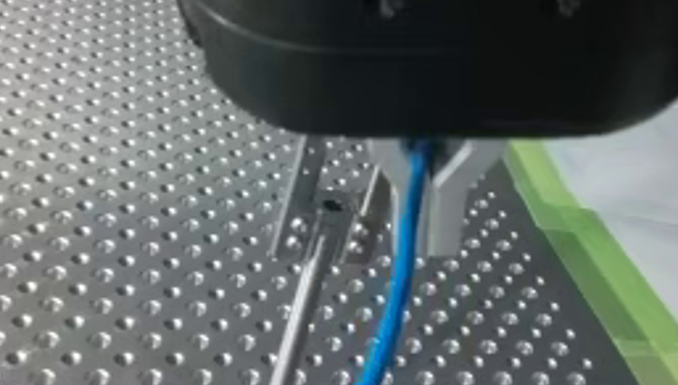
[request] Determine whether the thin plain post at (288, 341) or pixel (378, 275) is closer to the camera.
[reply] The thin plain post at (288, 341) sits closer.
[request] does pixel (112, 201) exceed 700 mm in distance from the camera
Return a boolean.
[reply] false
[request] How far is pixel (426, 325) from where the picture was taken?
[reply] 389 mm or so.
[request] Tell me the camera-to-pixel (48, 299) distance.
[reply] Close to 348 mm.
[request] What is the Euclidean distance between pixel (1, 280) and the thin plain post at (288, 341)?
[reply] roughly 153 mm
